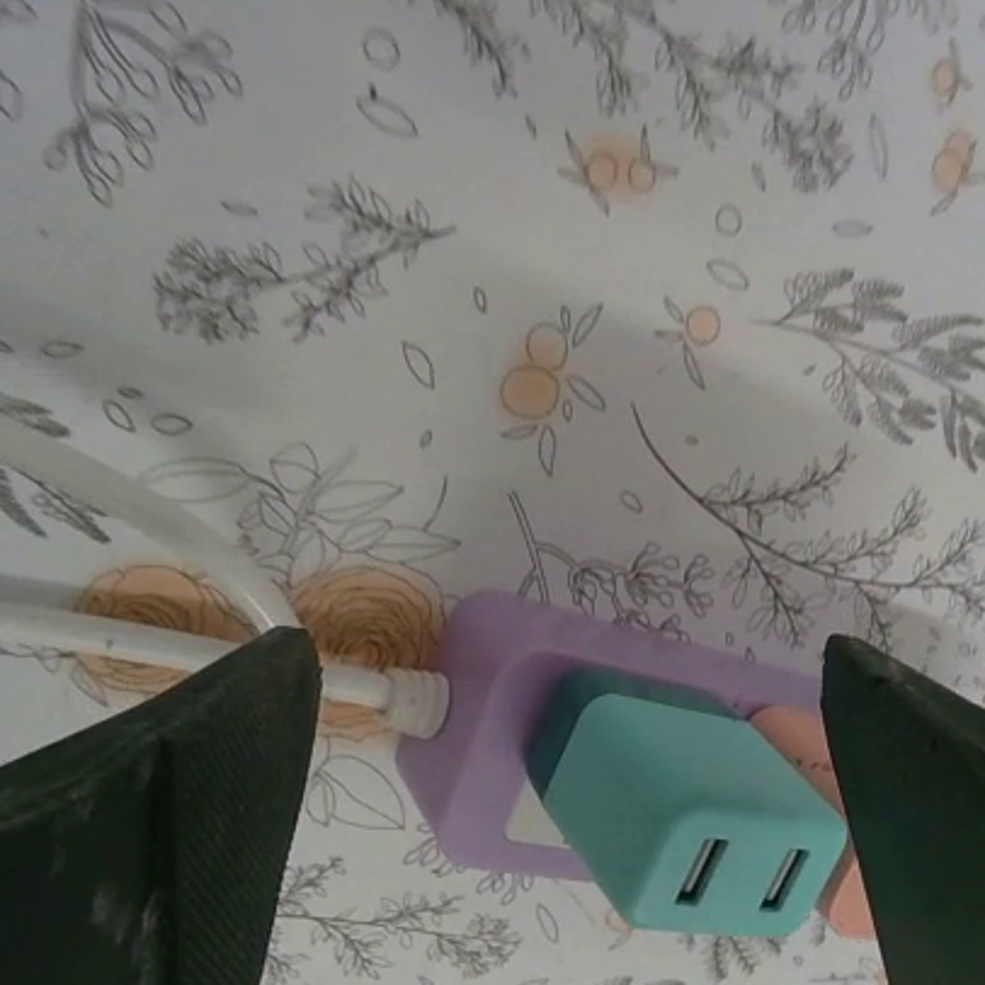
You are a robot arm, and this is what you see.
If this photo were flipped left to right, which half would the teal plug appear in, right or left?
left
Starting at the teal plug in the picture, which horizontal direction leads away from the purple socket, right or left?
right
